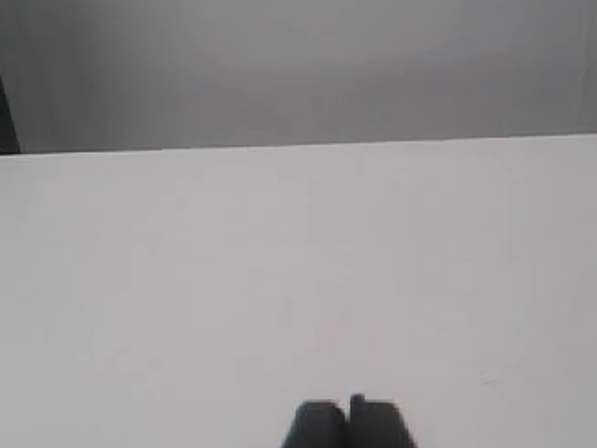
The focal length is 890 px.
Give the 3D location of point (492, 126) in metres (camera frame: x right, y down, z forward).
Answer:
(0.208, -0.105, 0.947)

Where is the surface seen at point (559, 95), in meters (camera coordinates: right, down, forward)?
(0.273, -0.134, 0.925)

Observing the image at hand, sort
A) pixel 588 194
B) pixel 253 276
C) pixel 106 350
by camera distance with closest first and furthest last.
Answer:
pixel 106 350 → pixel 253 276 → pixel 588 194

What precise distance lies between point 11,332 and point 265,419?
0.181 metres

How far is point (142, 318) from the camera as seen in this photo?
21.25 inches

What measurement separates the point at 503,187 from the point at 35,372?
36.3 centimetres

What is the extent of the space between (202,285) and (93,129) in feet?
1.546

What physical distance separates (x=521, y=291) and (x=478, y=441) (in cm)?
14.2

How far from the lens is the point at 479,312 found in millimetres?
516

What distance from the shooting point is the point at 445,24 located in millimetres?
903

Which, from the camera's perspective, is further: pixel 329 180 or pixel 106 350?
pixel 329 180

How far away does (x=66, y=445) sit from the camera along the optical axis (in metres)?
0.440

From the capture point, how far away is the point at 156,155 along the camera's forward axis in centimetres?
78.2

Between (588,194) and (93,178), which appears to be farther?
(93,178)

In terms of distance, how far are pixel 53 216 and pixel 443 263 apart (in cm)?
30.0

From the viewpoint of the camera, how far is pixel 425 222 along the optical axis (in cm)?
62.7

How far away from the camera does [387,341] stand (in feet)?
1.629

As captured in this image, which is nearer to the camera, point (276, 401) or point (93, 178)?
point (276, 401)

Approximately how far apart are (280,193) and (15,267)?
0.663 feet

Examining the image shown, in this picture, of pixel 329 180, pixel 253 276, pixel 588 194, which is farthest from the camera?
pixel 329 180

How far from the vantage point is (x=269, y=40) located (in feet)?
3.042

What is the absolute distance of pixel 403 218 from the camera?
63.5 cm

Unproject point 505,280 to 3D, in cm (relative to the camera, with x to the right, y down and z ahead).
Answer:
(12.8, 3.5, 54.7)
